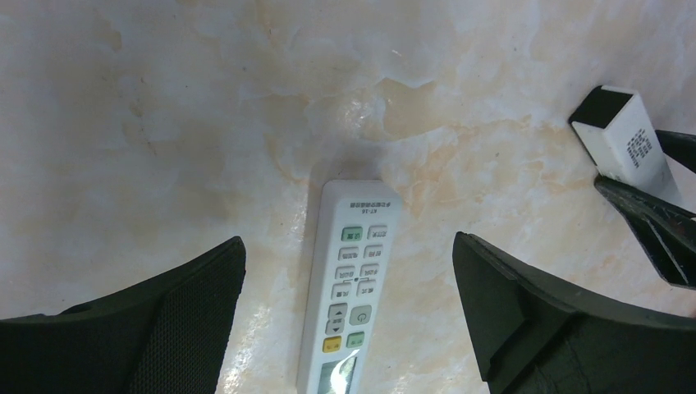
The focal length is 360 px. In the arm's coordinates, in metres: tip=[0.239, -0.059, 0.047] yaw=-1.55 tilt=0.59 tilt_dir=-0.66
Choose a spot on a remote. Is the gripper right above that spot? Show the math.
Remote: pixel (361, 203)
Spot straight below the gripper: (339, 225)
Offset right in the picture ≈ 0.011 m
Offset up in the picture ≈ 0.009 m
Picture right, in the arm's axes = (cos(yaw), sin(yaw)) = (cos(-1.55), sin(-1.55)) = (0.021, -1.000)
Picture up, in the arm's axes = (-sin(yaw), cos(yaw)) = (1.000, 0.021)
Move = offset right · picture right + offset up · picture up = 0.011 · (0.021, -1.000) + 0.009 · (1.000, 0.021) = (0.009, -0.011) m
New position = tip + move = (0.239, -0.059) + (0.009, -0.011) = (0.248, -0.070) m
Length of the move = √(0.009² + (-0.011)²) = 0.014 m
Lined up (within 0.02 m)? 0.014 < 0.02, so yes
